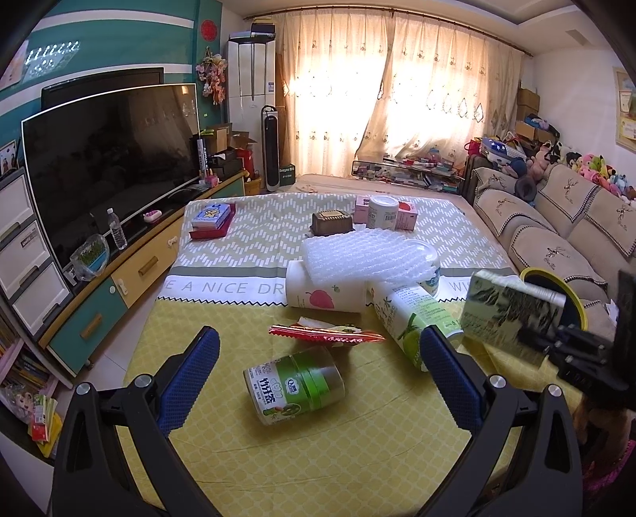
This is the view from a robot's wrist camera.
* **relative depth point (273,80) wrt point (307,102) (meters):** -0.38
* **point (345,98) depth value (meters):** 2.30
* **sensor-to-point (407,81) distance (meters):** 2.02
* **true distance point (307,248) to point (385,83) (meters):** 2.81
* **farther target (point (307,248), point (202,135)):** point (202,135)
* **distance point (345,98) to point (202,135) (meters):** 1.62
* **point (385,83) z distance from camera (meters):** 2.10
